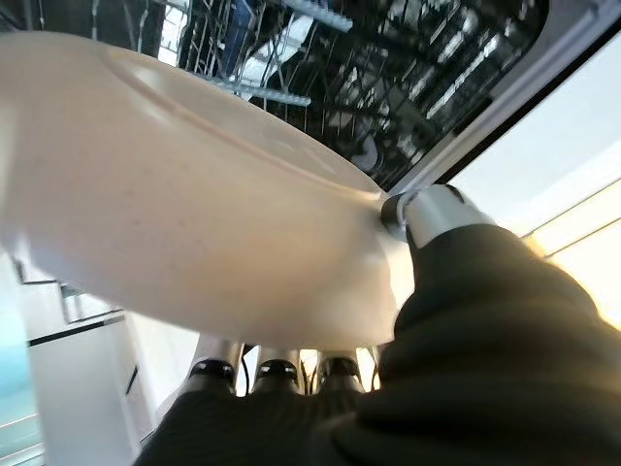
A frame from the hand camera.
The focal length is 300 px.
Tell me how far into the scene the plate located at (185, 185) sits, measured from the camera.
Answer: about 0.077 m
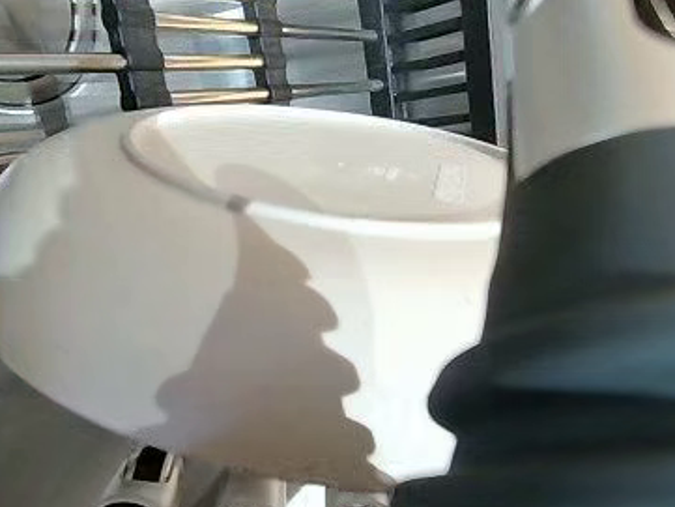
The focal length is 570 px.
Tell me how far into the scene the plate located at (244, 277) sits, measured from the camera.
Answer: about 0.085 m
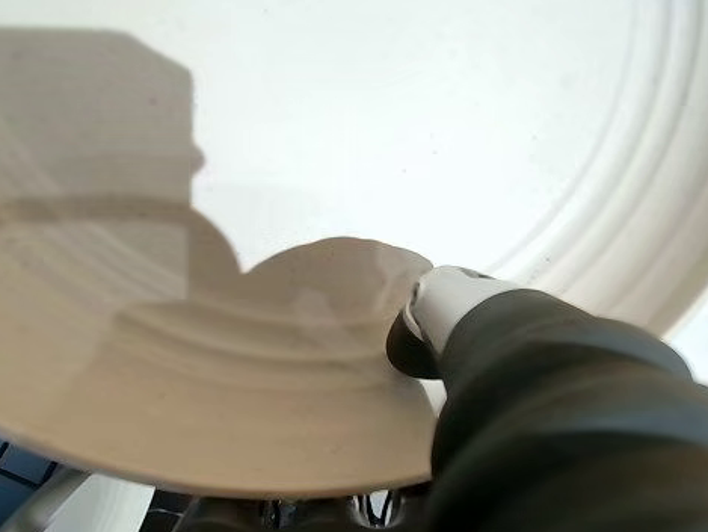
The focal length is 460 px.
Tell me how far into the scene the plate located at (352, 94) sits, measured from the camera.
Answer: about 0.127 m
